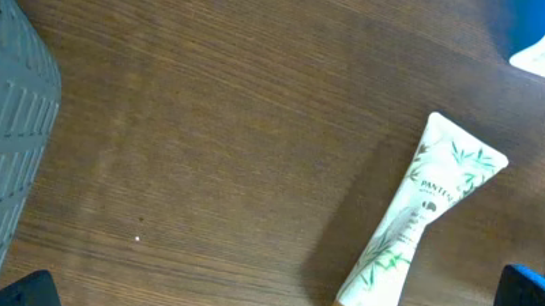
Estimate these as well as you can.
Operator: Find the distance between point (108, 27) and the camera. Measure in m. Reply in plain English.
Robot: The depth is 0.357 m.
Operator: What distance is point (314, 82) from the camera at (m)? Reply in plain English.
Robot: Depth: 0.390 m.
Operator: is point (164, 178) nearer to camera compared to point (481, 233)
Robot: Yes
